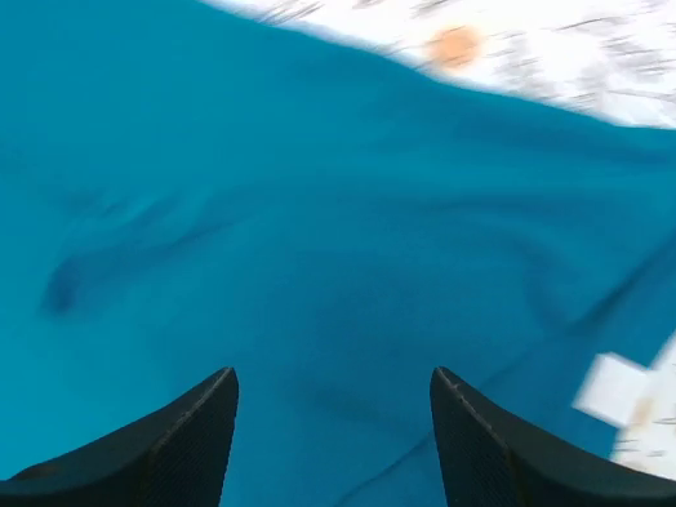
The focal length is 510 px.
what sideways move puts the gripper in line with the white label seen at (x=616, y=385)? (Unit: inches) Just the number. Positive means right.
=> 4.8
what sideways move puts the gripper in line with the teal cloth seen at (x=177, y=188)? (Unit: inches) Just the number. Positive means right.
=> -2.8
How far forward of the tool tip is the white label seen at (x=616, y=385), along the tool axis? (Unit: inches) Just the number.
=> 1.4
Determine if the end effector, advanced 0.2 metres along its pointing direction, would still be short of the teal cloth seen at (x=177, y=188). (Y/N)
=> N
